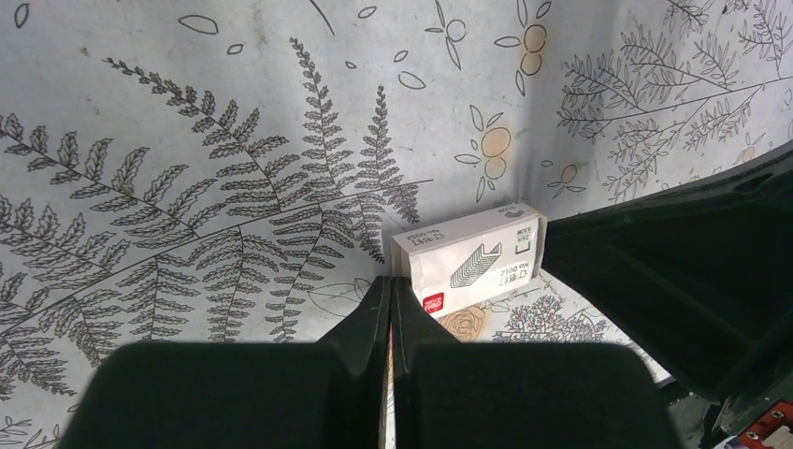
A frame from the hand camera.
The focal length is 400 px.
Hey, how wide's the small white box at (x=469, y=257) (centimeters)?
3.2
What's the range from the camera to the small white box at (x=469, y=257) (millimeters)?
140
